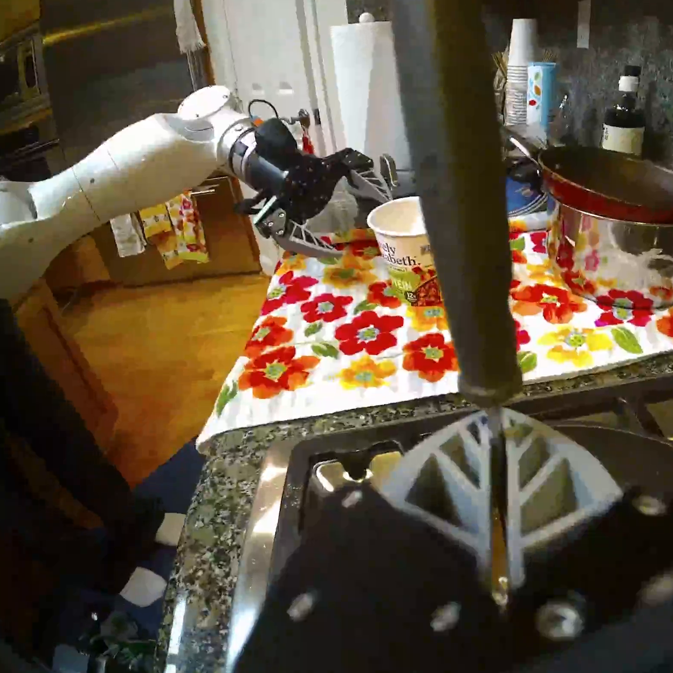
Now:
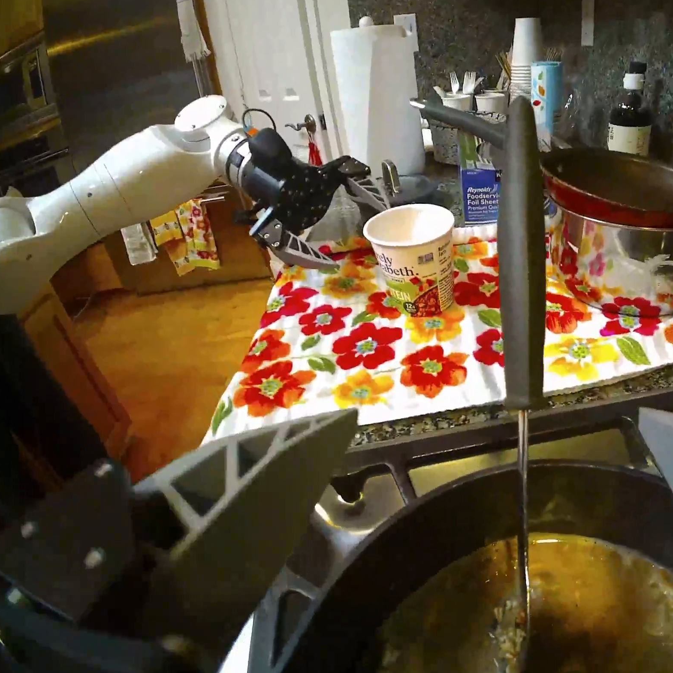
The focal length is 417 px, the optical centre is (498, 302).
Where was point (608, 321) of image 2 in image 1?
[602, 312]
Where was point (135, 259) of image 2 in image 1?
[124, 251]
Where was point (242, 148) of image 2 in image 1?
[246, 137]
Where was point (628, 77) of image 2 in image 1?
[623, 80]
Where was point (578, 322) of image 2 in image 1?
[573, 313]
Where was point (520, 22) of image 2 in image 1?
[517, 23]
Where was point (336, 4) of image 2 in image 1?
[333, 0]
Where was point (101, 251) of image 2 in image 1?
[89, 242]
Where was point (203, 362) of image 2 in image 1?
[190, 357]
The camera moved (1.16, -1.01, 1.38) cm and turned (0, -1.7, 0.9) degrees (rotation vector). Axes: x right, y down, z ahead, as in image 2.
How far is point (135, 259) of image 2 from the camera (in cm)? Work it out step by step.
In image 1: (124, 251)
Lens distortion: too large to triangulate
Depth by eye ≈ 206.2 cm
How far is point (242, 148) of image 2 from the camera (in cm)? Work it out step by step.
In image 1: (246, 137)
Lens distortion: too large to triangulate
Depth by eye ≈ 46.0 cm
